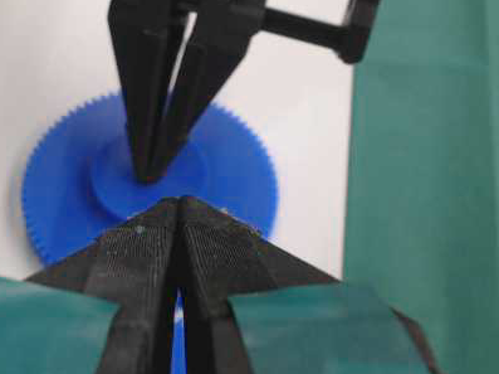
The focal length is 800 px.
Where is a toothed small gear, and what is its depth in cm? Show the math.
Pixel: (82, 189)
Edge pixels: (23, 186), (268, 155)
Apparent span = sqrt((268 - 23)^2 + (186 - 155)^2) = 247 px
Real span: about 11.5 cm
Distance = focal length * real span / apparent span = 800 * 11.5 / 247 = 37.2 cm
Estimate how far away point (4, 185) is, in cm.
37.6
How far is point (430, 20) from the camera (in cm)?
42.8
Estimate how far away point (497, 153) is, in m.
0.380
